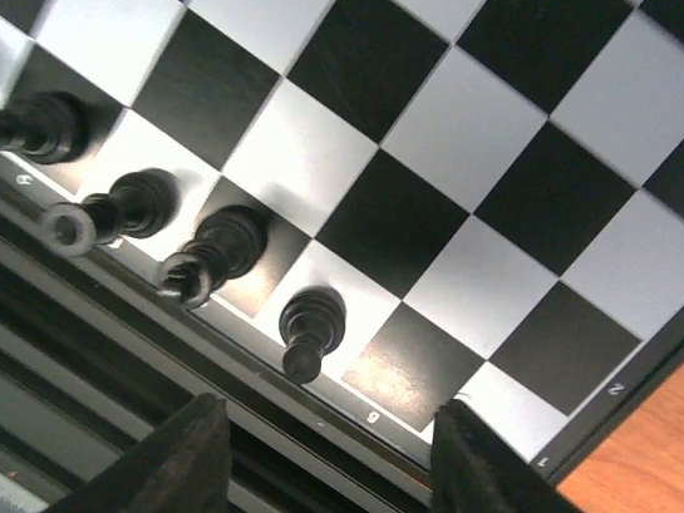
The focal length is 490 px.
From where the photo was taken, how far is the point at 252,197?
13.9 centimetres

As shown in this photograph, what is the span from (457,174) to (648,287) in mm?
64

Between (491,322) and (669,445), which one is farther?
(669,445)

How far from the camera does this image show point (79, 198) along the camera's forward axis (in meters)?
0.14

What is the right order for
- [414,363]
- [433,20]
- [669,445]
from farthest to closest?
[669,445]
[414,363]
[433,20]

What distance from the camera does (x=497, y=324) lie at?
0.475 feet

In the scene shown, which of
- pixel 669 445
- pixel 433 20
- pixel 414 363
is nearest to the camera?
pixel 433 20

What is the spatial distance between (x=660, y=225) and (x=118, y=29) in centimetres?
15.7

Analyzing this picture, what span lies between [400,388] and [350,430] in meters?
0.02

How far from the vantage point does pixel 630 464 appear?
0.567 ft

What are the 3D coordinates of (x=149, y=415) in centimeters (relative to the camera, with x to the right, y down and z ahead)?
(-7.2, 6.0, 18.3)

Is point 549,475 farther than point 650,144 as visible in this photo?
Yes

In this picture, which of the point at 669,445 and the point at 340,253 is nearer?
the point at 340,253

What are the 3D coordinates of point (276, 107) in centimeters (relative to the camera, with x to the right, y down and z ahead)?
(-1.8, -4.0, 13.2)

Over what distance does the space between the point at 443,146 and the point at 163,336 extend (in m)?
0.12

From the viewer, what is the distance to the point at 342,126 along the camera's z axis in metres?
0.13

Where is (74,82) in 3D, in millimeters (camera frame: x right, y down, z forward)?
(-75, -49, 134)

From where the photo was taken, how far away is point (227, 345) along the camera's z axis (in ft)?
0.49

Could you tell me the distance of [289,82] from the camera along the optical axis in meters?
0.13

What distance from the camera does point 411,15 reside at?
0.410 ft

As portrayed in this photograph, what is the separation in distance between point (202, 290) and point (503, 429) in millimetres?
104

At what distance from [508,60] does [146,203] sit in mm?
102

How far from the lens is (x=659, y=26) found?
123 mm
